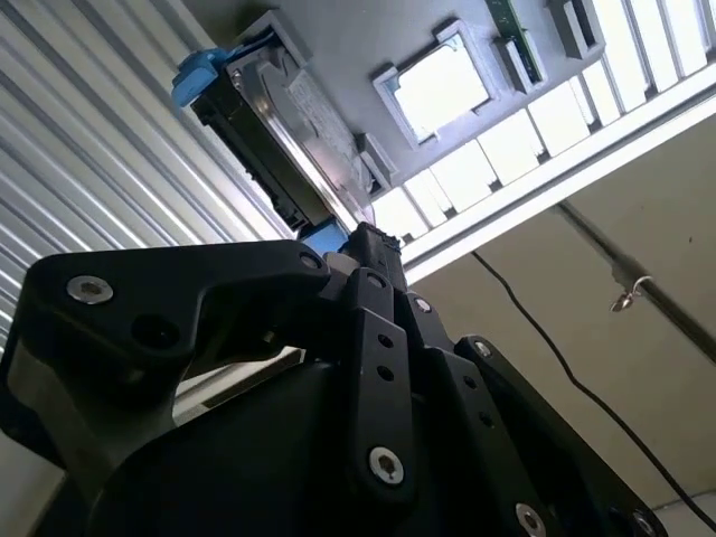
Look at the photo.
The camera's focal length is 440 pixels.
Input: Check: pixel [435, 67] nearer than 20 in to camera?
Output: Yes.
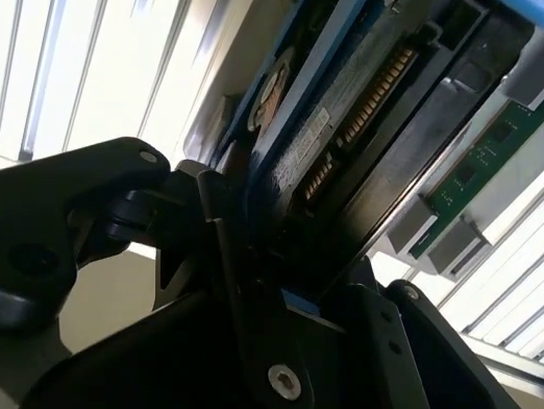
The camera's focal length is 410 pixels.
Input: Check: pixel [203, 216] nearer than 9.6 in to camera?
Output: Yes.
